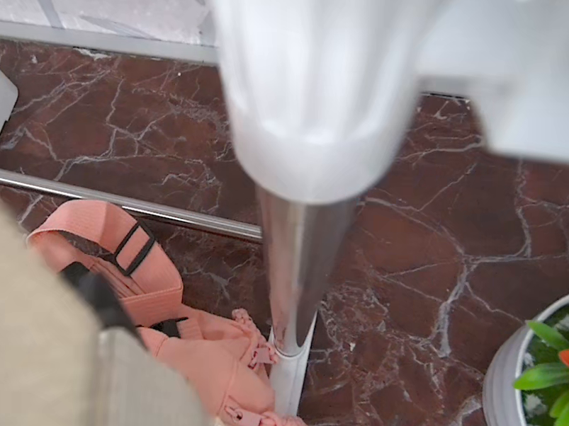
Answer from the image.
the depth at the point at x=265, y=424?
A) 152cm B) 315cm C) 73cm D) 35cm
D) 35cm
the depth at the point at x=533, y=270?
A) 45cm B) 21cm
A) 45cm
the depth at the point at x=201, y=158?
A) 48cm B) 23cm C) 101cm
A) 48cm
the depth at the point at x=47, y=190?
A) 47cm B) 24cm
A) 47cm
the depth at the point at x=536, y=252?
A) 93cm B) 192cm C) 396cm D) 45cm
D) 45cm
